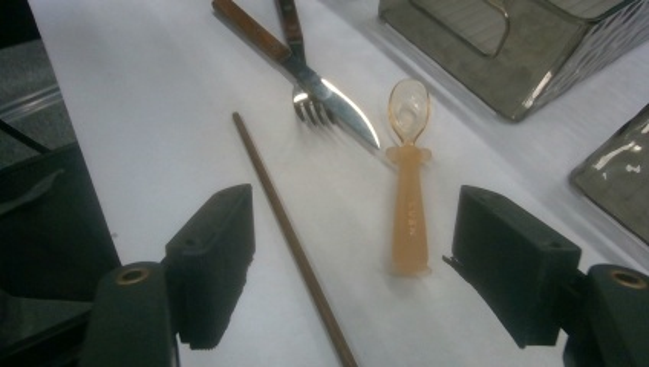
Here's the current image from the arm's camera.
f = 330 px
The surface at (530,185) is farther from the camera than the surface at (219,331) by 0.13 metres.
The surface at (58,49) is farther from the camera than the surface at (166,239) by 0.08 metres.
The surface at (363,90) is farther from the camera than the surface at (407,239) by 0.07 metres.
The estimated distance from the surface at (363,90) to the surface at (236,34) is 0.12 metres.
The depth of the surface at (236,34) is 0.27 metres.
